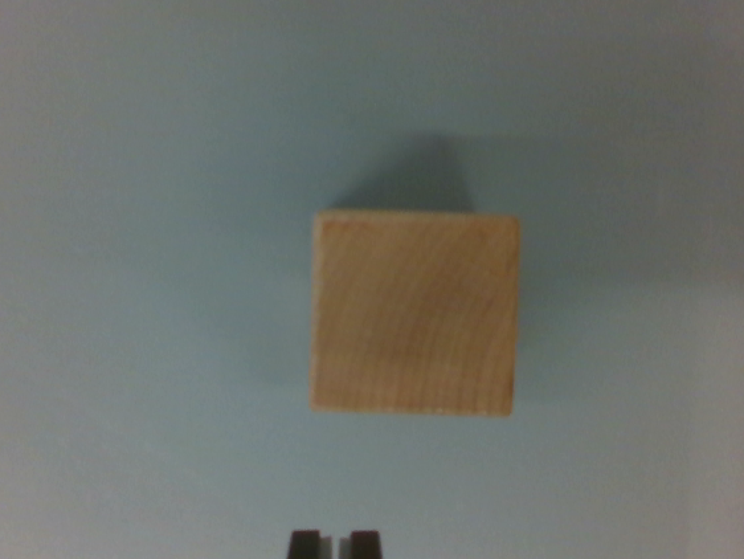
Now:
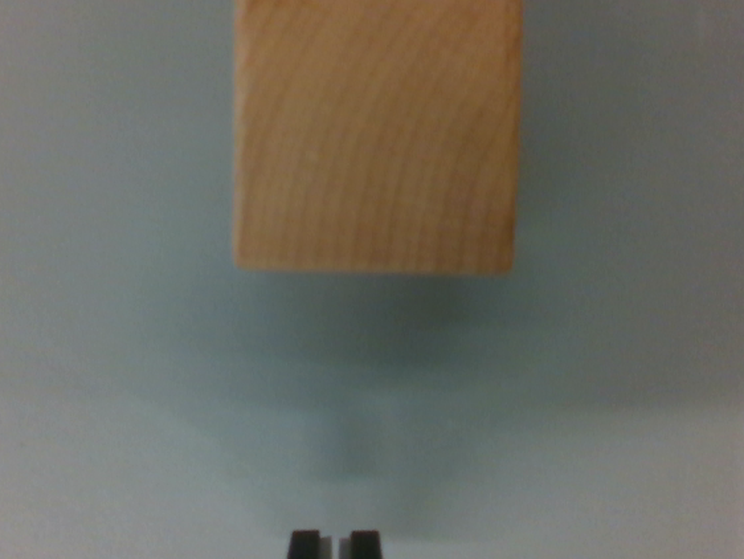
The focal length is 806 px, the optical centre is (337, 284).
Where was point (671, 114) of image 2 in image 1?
[636, 267]
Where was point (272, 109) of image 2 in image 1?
[339, 300]
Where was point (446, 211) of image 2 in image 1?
[464, 372]
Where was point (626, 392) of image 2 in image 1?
[600, 481]
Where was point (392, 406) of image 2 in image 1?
[417, 490]
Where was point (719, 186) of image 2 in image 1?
[673, 322]
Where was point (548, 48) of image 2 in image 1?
[540, 216]
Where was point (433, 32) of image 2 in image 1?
[456, 247]
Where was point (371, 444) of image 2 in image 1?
[400, 519]
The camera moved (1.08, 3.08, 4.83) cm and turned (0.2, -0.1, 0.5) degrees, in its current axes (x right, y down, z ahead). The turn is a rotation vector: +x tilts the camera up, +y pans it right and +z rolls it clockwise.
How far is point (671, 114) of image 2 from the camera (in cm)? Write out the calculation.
In image 1: (636, 267)
Lens distortion: small
Corrected for the turn = (636, 267) rotated by (-0.2, 0.1, -0.5) degrees = (637, 267)
Shift in y = 267 - 114 = 153 px
Pixels from centre = 267 - 284 = -17 px
Depth = (focal length · move down - pixels from centre · move ahead) / shift = (806 · 3.08 - (-17) · 4.83) / 153 = (2482.48 - (-82.11)) / 153 = 2564.59 / 153 = 16.8 cm
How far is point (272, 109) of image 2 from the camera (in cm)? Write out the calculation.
In image 1: (339, 300)
Lens distortion: small
Corrected for the turn = (339, 300) rotated by (-0.2, 0.1, -0.5) degrees = (341, 303)
Shift in y = 303 - 109 = 194 px
Pixels from centre = 303 - 284 = 19 px
Depth = (focal length · move down - pixels from centre · move ahead) / shift = (806 · 3.08 - 19 · 4.83) / 194 = (2482.48 - 91.77) / 194 = 2390.71 / 194 = 12.3 cm
